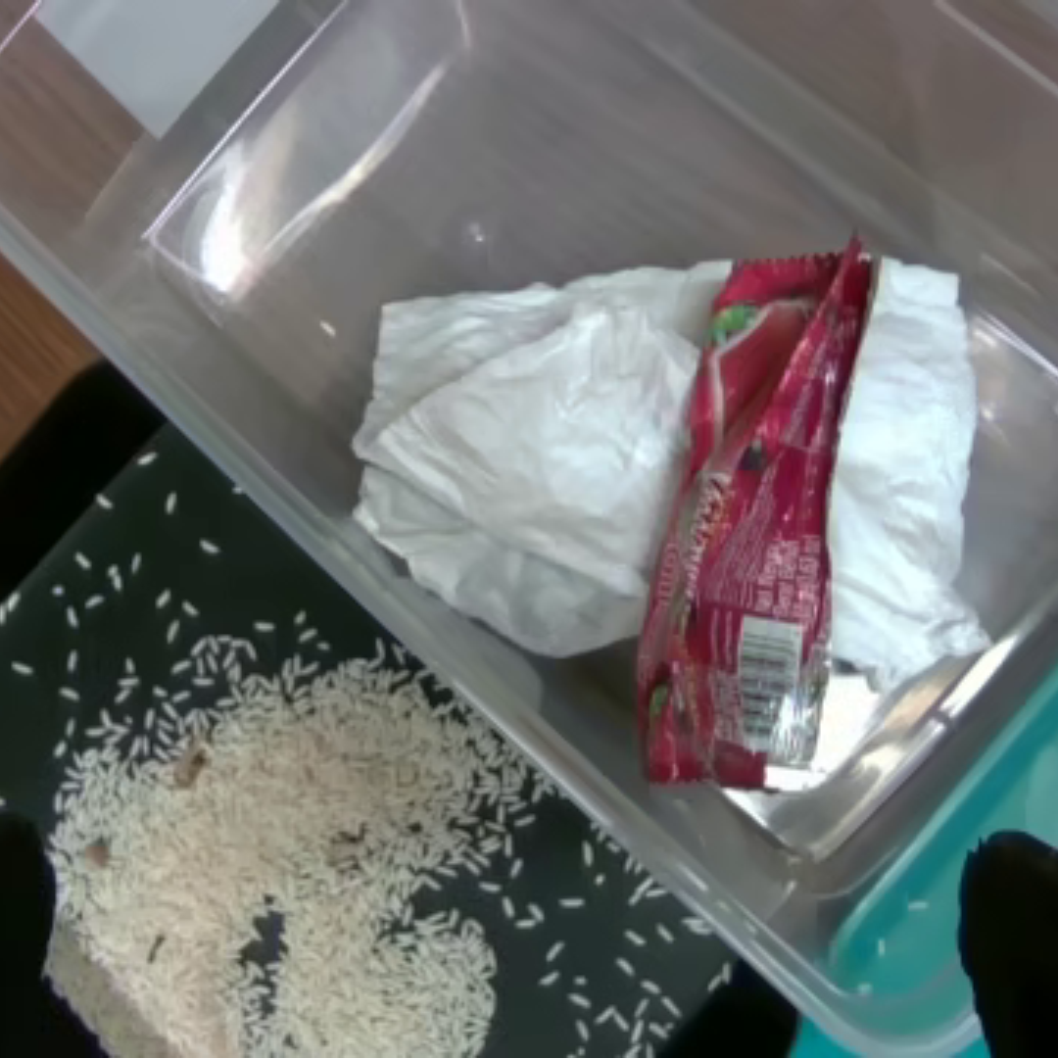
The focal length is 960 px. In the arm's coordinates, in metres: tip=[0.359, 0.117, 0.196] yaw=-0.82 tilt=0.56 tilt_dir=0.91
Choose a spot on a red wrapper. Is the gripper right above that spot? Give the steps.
Red wrapper: at (733, 636)
Where the gripper would land: (554, 745)
Error right in the image ≈ 0.042 m
Error up in the image ≈ 0.023 m
Image right, in the arm's axes = (cos(yaw), sin(yaw)) = (cos(-0.82), sin(-0.82)) = (0.682, -0.731)
Image up, in the arm's axes = (-sin(yaw), cos(yaw)) = (0.731, 0.682)
Move = error right · image right + error up · image up = 0.042 · (0.682, -0.731) + 0.023 · (0.731, 0.682) = (0.045, -0.015) m
New position = tip + move = (0.359, 0.117) + (0.045, -0.015) = (0.404, 0.102) m
Length of the move = √(0.045² + (-0.015)²) = 0.047 m
Lined up (within 0.02 m)? 0.047 ≥ 0.02, so no
